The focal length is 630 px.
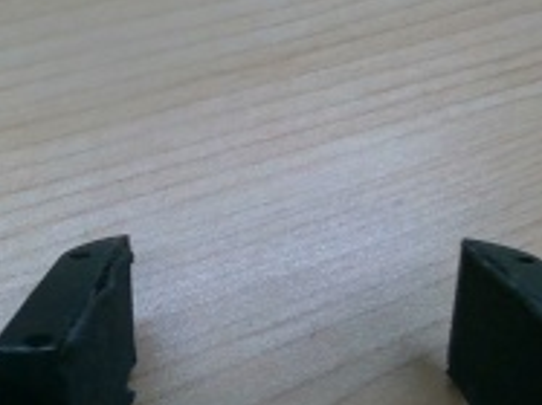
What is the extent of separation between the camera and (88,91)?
13.8 centimetres

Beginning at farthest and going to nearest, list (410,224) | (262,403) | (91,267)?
(410,224)
(262,403)
(91,267)

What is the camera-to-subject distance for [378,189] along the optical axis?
130 millimetres

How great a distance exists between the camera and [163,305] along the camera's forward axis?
113 mm

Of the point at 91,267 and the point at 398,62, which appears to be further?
the point at 398,62

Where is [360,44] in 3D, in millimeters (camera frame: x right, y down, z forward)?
(21, -37, 151)

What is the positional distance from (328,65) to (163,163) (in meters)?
0.046

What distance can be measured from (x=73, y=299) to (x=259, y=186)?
0.059 m

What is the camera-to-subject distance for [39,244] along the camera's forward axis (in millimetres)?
117

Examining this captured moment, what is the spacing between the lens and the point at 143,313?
0.112 meters

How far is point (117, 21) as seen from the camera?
149 millimetres

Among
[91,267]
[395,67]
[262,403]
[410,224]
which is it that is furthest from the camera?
[395,67]

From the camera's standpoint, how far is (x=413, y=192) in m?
0.130

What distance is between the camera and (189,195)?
126 millimetres

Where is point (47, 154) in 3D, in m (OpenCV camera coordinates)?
(-0.046, -0.010, 0.128)

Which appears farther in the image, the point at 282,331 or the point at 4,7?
the point at 4,7

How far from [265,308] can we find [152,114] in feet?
0.165

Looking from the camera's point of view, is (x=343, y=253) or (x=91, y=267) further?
(x=343, y=253)

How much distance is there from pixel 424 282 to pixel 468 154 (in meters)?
0.033

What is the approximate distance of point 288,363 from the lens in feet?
0.358

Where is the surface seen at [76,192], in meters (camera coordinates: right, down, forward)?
(-0.039, -0.002, 0.124)

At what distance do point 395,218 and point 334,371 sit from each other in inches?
1.36

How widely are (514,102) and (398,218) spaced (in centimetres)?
4.3
